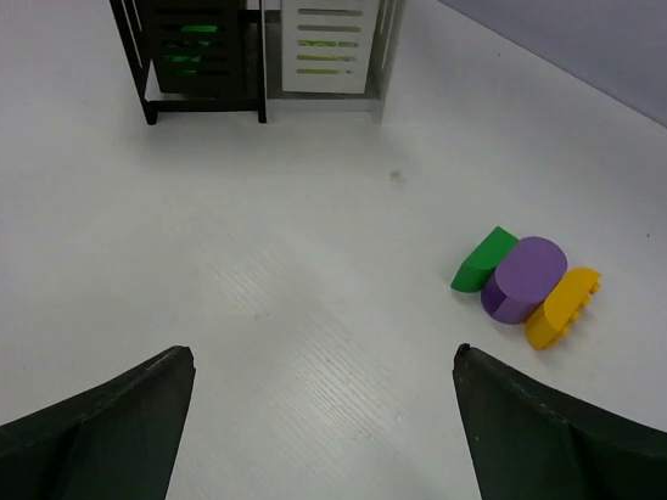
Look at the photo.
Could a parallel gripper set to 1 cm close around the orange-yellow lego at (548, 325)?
no

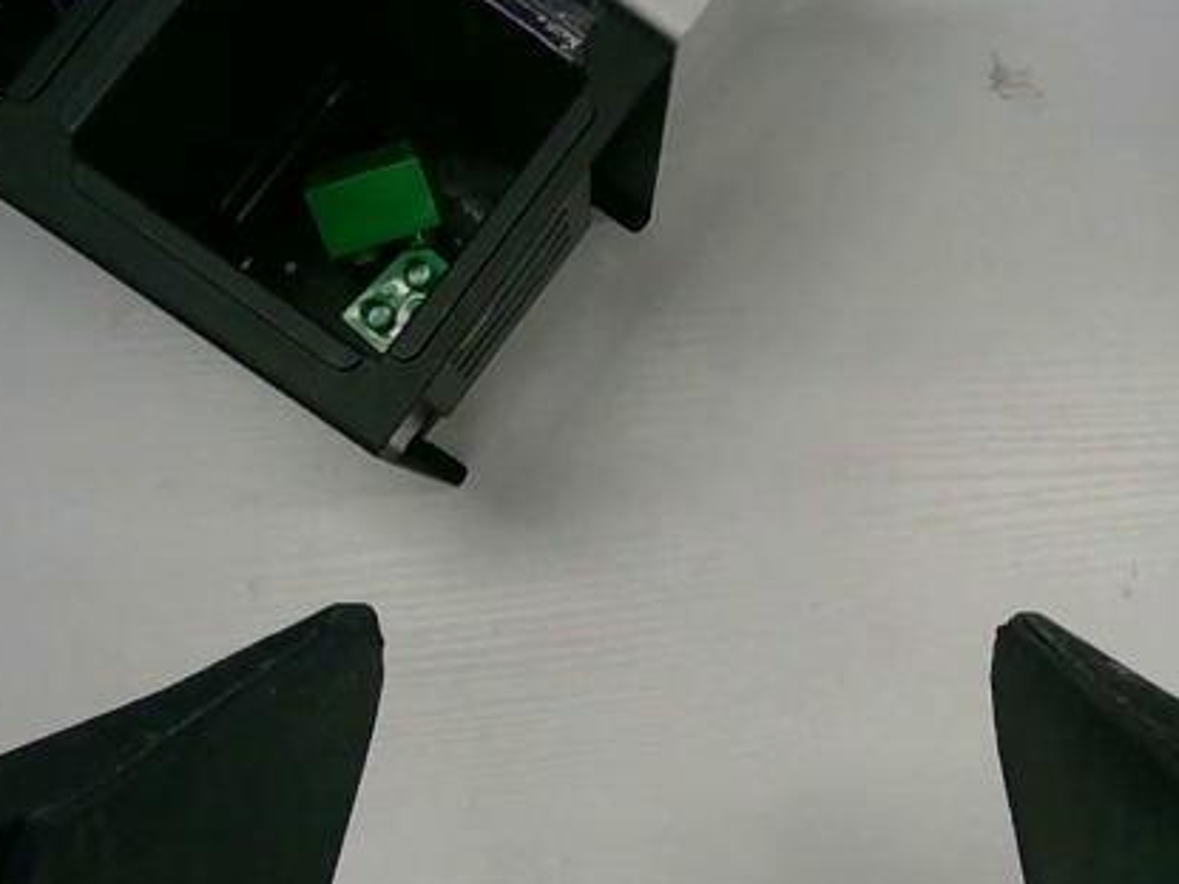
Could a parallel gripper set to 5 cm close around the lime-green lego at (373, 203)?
yes

